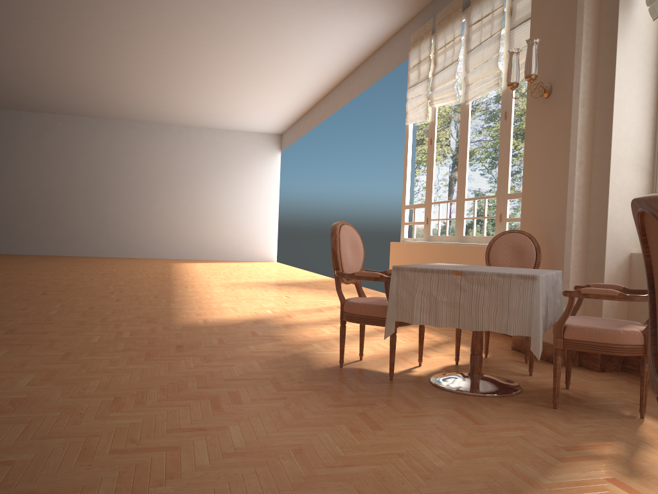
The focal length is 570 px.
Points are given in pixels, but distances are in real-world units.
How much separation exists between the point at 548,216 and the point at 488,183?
182cm

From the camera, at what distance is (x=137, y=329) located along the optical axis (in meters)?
4.68

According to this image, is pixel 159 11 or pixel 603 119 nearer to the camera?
pixel 603 119

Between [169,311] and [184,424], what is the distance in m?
3.60

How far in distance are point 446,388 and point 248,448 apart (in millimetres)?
1367

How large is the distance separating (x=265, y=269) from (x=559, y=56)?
10.5 m

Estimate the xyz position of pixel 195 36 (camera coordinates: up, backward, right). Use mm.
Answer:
(3533, -9261, -2177)

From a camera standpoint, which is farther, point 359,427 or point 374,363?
point 374,363

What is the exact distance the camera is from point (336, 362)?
375cm

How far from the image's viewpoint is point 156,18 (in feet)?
28.1

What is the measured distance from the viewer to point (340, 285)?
360 centimetres

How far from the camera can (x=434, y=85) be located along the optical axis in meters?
6.97

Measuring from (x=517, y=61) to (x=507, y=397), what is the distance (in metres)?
2.48

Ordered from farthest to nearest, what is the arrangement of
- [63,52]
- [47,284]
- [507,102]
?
1. [63,52]
2. [47,284]
3. [507,102]

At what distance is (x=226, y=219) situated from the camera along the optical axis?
17485 mm

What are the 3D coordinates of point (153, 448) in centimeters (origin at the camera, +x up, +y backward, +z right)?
(-73, -214, -66)

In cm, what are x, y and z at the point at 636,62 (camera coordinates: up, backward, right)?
(127, -376, 203)

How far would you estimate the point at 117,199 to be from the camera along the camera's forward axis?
1663cm

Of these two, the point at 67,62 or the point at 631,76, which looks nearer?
the point at 631,76

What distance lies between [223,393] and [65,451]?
0.93 m

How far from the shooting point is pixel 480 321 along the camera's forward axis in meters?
2.90

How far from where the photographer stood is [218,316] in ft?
18.4

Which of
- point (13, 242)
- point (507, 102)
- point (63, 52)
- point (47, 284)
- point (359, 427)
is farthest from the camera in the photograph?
point (13, 242)
